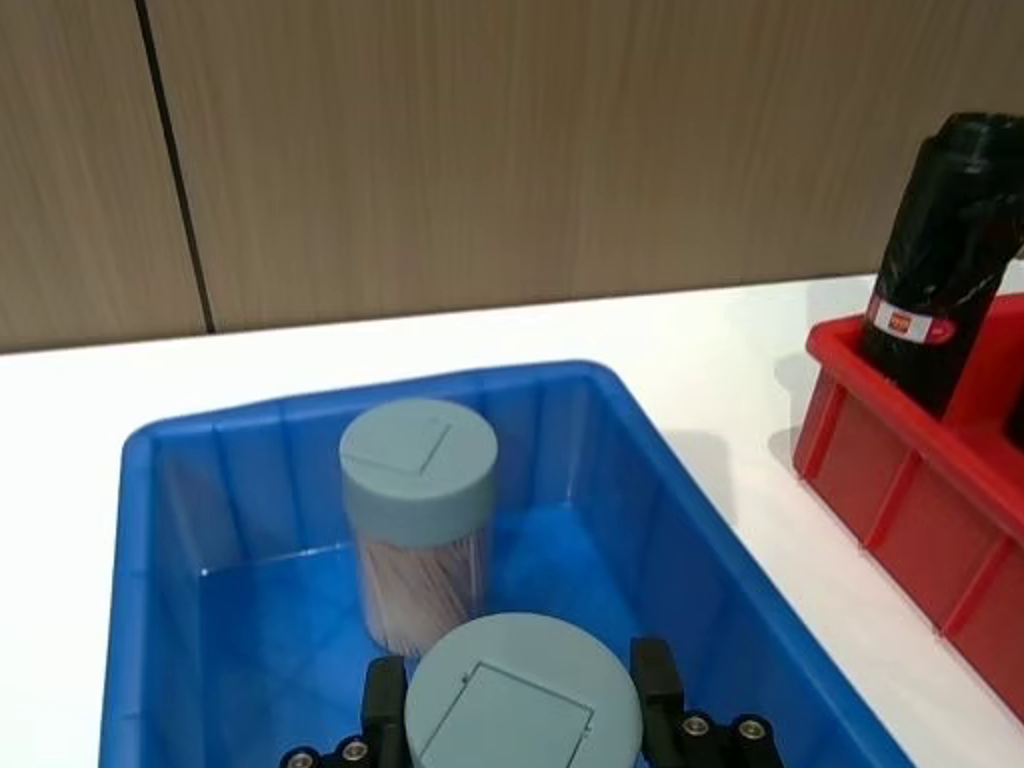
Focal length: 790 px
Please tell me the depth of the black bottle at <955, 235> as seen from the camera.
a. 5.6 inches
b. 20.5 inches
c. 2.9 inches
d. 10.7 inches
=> d. 10.7 inches
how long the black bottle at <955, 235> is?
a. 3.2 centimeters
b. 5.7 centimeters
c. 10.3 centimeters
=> c. 10.3 centimeters
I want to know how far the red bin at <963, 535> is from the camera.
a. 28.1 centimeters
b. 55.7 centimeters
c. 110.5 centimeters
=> a. 28.1 centimeters
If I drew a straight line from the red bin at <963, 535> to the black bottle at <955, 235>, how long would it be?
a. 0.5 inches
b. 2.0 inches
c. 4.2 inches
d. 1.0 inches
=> c. 4.2 inches
